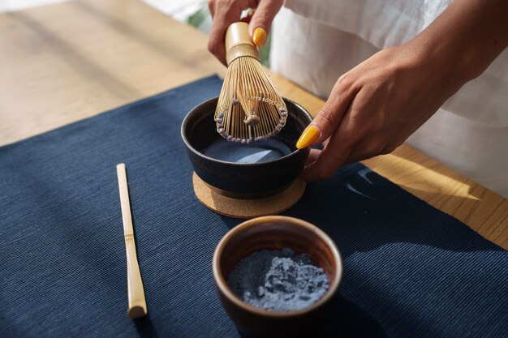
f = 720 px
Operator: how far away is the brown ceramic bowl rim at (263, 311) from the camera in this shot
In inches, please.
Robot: 19.5 inches
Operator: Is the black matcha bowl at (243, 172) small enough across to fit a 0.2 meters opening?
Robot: yes
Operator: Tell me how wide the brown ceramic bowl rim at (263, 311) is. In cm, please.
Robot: 9.2 centimeters
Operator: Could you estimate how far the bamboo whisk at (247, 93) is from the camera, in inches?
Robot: 25.3 inches
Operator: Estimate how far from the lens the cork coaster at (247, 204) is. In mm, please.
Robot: 652 millimeters
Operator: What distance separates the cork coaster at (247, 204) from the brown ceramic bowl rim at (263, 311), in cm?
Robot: 17.0 centimeters
